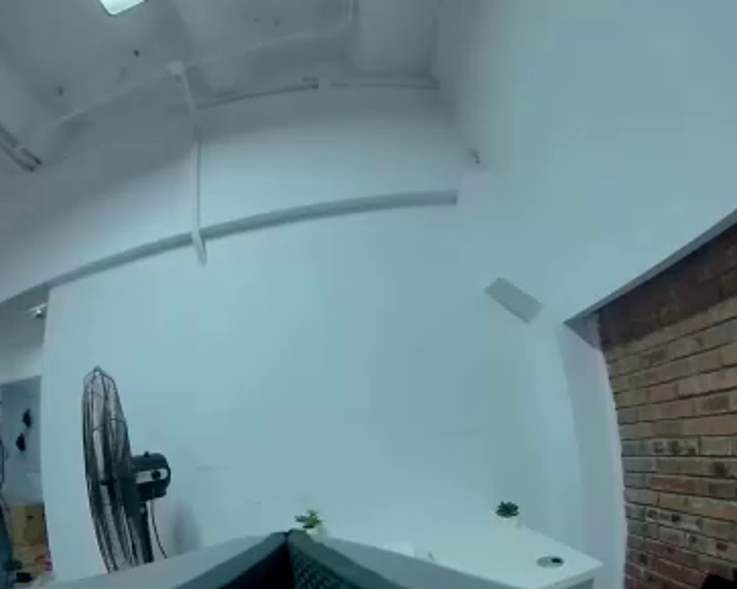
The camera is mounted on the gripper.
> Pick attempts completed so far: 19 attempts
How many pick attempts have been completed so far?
19 attempts
> What is the direct line distance between the spot at (279, 313) and the spot at (327, 423)? Measure in cm. Digits only.
48.3
> Which of the fan @ (114, 494) or the spot at (498, 317) is the shorter distance from the camera?
fan @ (114, 494)
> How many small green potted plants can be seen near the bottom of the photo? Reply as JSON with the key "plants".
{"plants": 2}
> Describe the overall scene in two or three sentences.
This is an indoor room with tall, plain white walls and pipes running along the upper wall and ceiling. A black fan stands on the left, and small plants sit on white furniture along the bottom. On the right, a section of exposed brick is visible beyond the white wall.
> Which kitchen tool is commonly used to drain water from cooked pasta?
A colander
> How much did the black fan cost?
The photo can't tell us what the fan cost.
